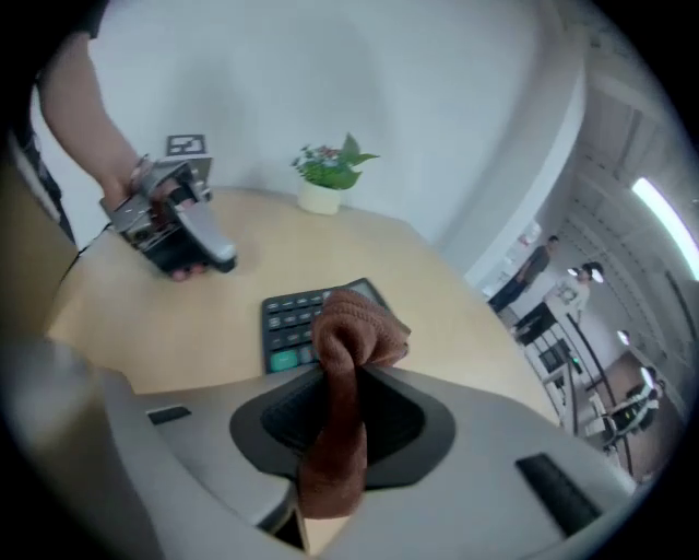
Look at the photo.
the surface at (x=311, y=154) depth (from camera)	0.366 m
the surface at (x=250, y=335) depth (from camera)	0.159 m
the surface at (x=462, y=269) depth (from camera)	1.006 m
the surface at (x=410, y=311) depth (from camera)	0.294 m
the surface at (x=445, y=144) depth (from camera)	0.553 m
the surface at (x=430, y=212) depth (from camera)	0.827 m
